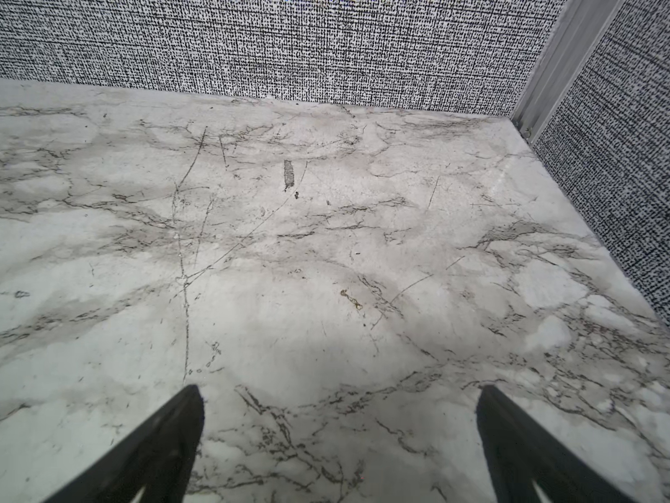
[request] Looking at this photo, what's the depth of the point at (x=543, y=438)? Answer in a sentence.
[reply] The distance from the camera to the point at (x=543, y=438) is 0.068 meters.
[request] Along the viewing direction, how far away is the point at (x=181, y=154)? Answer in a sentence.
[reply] The camera is separated from the point at (x=181, y=154) by 0.285 meters.
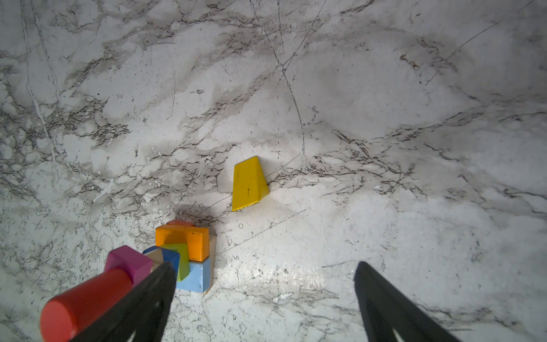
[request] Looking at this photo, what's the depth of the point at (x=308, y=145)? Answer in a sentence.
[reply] The distance from the camera to the point at (x=308, y=145) is 0.197 meters.
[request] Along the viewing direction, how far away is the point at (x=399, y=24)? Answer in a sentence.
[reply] The camera is separated from the point at (x=399, y=24) by 0.175 meters.
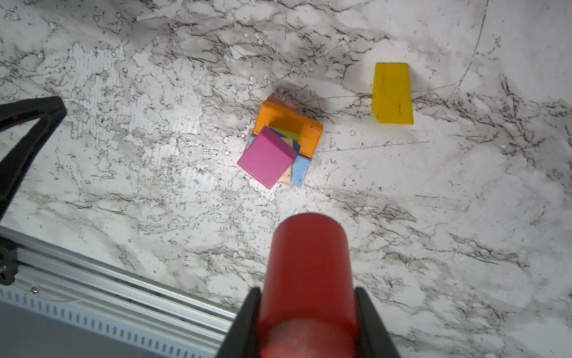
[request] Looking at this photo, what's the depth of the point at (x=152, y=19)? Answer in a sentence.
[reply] The distance from the camera to the point at (x=152, y=19) is 0.244 meters.
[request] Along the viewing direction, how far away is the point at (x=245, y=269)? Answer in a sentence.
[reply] The camera is separated from the point at (x=245, y=269) by 0.357 meters.
